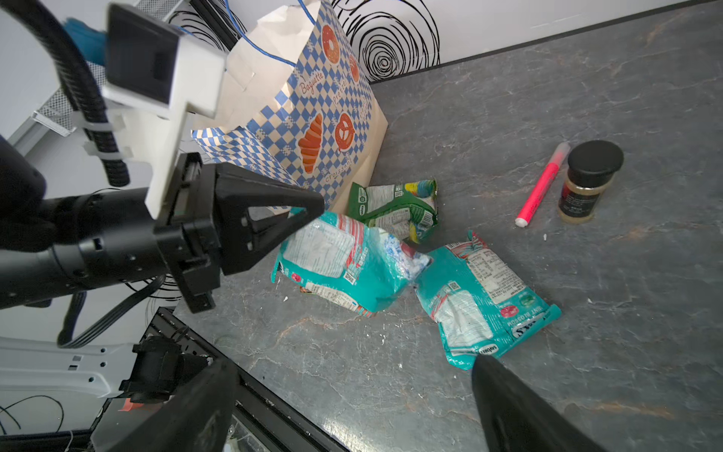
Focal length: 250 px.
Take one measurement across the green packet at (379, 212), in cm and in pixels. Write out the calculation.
True span: about 15.6 cm
Endpoints: (347, 213), (437, 211)
Span in pixels = sqrt((437 - 347)^2 + (213 - 211)^2) = 90 px
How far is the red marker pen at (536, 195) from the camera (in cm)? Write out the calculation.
True span: about 13.8 cm
Endpoints: (519, 226), (567, 142)
Span in pixels = sqrt((567 - 519)^2 + (226 - 142)^2) = 97 px
Depth = focal length * true span / span in pixels = 250 * 13.8 / 97 = 35.6 cm
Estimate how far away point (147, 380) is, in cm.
39.0
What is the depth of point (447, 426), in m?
0.294
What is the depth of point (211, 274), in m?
0.152
